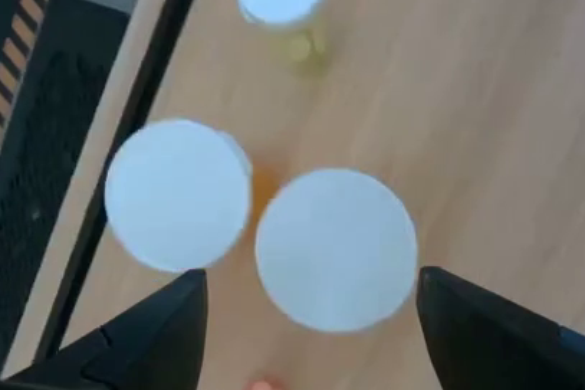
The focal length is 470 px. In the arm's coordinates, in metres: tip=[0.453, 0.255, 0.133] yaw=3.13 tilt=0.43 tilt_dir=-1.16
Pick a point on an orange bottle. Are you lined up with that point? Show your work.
Orange bottle: at (170, 196)
Spot straight below the gripper: (318, 282)
Gap right in the image ≈ -0.042 m
Gap up in the image ≈ 0.024 m
Image right, in the arm's axes = (cos(yaw), sin(yaw)) = (cos(3.13), sin(3.13)) = (-1.000, 0.012)
Image up, in the arm's axes = (-sin(yaw), cos(yaw)) = (-0.012, -1.000)
Move = gap right · image right + gap up · image up = -0.042 · (-1.000, 0.012) + 0.024 · (-0.012, -1.000) = (0.042, -0.025) m
New position = tip + move = (0.453, 0.255) + (0.042, -0.025) = (0.495, 0.230) m
Distance to move = √(0.042² + (-0.025)²) = 0.049 m
Lined up (within 0.02 m)? 0.049 ≥ 0.02, so no
